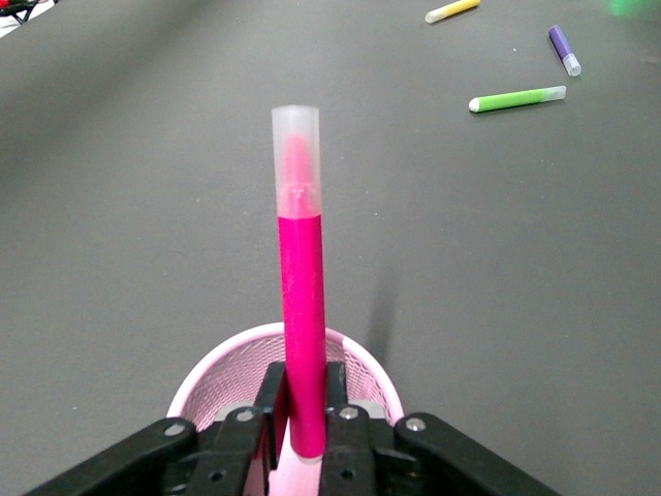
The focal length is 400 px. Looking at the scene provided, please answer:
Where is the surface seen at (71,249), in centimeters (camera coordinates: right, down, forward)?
(-20.7, -0.2, 31.4)

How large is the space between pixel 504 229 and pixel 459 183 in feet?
0.215

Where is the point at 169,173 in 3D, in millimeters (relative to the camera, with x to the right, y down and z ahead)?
(-154, -75, 375)

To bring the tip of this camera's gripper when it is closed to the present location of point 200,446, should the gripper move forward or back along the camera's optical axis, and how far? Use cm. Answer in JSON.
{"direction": "back", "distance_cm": 5.2}

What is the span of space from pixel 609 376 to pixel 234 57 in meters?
0.529

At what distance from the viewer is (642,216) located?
369 millimetres

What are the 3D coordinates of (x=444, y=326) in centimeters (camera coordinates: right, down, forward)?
(8.0, 5.3, 28.7)

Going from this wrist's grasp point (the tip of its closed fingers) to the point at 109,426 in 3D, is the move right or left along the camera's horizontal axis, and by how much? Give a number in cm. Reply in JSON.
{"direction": "left", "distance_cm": 12.2}

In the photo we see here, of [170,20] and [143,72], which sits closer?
[143,72]

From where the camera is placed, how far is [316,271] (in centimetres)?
13.8

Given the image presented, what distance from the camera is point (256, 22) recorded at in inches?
23.40

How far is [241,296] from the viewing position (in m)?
0.295

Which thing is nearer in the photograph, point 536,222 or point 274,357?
point 274,357

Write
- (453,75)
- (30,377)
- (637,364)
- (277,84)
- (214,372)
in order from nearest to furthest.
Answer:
(214,372) < (30,377) < (637,364) < (277,84) < (453,75)

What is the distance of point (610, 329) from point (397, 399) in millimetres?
222

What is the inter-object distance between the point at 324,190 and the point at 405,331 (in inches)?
6.07

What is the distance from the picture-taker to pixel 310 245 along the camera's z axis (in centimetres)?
13.5

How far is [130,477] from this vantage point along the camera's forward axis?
3.70 inches

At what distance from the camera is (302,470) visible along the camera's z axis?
206 millimetres

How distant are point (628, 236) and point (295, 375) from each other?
35.0 cm

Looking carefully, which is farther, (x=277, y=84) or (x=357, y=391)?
(x=277, y=84)

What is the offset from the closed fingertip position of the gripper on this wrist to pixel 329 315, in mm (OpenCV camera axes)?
(8, -17, 124)

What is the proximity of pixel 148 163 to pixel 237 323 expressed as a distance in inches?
7.95

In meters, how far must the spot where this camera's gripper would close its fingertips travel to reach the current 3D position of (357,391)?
0.024

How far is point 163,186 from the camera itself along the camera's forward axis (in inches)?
14.33

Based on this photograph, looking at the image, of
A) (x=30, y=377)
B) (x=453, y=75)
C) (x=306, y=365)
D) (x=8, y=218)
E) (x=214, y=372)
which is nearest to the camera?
(x=306, y=365)

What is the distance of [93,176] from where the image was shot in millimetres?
368
